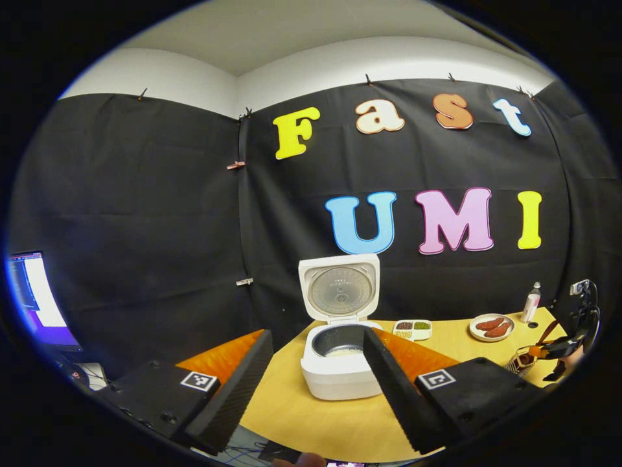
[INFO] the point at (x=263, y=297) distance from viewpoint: 1141 millimeters
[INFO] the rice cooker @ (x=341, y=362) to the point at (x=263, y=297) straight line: 846 millimeters
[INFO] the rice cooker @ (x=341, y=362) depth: 376 millimeters
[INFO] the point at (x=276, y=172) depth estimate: 1073 millimeters
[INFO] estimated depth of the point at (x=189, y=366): 75 millimeters
